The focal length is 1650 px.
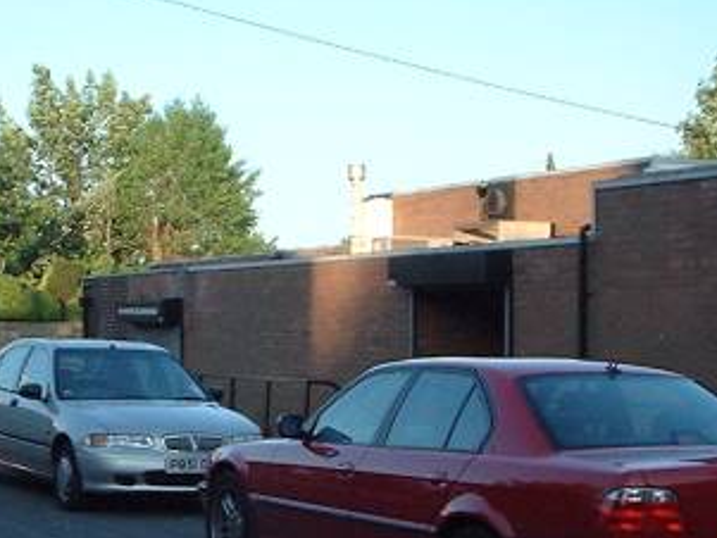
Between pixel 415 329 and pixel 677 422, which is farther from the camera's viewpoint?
pixel 415 329

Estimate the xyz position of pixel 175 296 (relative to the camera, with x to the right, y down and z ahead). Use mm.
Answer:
(-2924, 435, 26198)

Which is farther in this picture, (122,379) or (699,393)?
(122,379)

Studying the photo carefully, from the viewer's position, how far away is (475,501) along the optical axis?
8.31m

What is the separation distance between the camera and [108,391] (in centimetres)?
1544

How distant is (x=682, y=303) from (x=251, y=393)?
31.2ft

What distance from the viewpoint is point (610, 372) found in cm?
895

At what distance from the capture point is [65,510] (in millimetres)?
14531

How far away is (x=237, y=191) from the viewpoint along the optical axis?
79.0 meters

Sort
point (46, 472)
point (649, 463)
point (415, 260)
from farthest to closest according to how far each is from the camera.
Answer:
point (415, 260)
point (46, 472)
point (649, 463)

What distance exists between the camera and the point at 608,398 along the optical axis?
28.5 ft

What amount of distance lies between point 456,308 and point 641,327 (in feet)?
16.0

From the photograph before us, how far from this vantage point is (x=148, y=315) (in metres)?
26.5

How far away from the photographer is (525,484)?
8022 millimetres

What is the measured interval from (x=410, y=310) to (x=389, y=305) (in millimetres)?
429

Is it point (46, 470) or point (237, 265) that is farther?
point (237, 265)

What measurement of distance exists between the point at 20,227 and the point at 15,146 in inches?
129

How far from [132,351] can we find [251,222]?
2519 inches

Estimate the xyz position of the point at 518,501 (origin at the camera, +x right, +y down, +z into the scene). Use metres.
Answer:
(0.77, 1.13, 8.04)

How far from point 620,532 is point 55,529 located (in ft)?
22.3

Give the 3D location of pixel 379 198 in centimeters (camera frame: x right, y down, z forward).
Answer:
(41, -138, 3270)

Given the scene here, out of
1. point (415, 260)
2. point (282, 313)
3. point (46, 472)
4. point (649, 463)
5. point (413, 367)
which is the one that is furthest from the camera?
point (282, 313)

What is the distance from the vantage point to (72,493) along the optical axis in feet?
47.2
